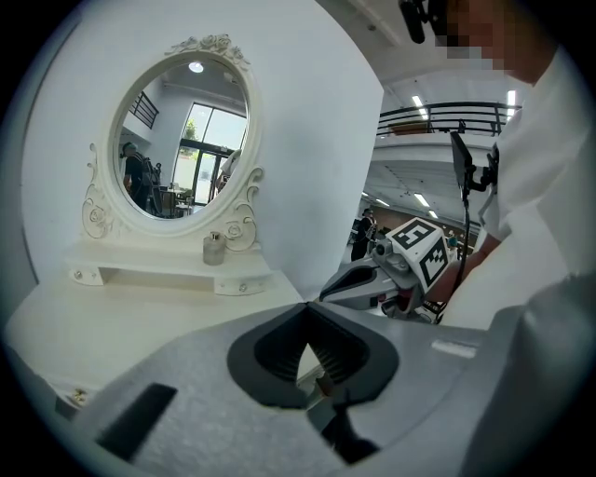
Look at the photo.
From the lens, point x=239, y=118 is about 374 mm away.
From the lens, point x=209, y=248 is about 382 mm away.
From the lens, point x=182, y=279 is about 352 mm away.
